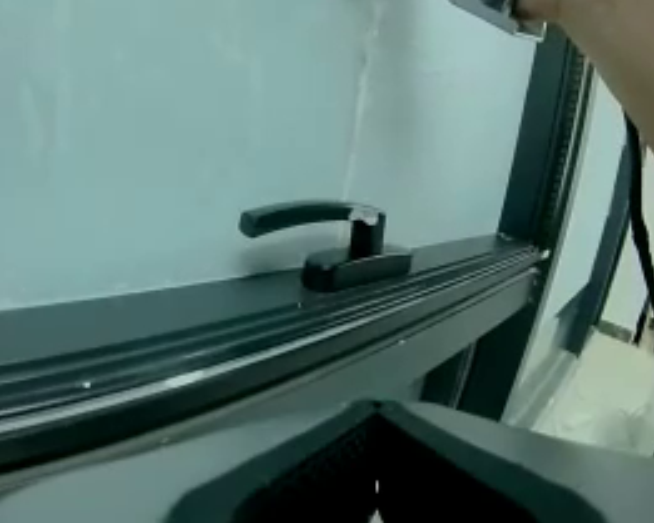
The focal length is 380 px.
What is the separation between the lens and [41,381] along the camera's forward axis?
150 millimetres

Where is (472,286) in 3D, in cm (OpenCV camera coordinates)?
(16.1, 3.0, 40.2)

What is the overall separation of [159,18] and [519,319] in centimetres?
69.8

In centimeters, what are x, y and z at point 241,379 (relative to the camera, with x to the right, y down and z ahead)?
(-4.9, 6.7, 21.3)

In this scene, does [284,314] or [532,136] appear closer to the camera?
[284,314]

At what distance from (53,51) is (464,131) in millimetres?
429

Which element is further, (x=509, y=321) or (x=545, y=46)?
(x=509, y=321)

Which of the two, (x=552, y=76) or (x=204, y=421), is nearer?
(x=204, y=421)

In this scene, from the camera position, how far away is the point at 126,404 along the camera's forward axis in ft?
0.545

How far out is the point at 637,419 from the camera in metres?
1.604

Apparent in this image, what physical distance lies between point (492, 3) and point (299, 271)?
24.2cm

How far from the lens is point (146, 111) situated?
0.204 metres

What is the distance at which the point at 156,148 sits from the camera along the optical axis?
0.708ft

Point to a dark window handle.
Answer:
(342, 271)

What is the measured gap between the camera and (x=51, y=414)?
0.144 meters

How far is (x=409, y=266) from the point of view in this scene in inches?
13.46

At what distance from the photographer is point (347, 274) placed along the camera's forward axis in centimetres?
29.0

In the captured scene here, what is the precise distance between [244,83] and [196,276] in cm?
13.6
